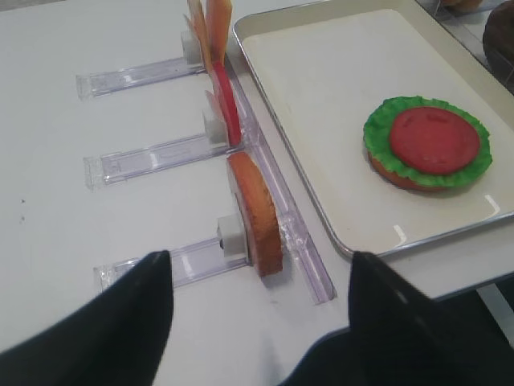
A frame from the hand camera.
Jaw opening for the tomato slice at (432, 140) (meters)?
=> roughly 0.079 m
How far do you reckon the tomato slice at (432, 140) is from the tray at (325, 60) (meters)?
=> roughly 0.181 m
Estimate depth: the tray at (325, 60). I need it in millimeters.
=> roughly 493 mm
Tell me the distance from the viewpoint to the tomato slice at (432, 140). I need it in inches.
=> roughly 14.7 in
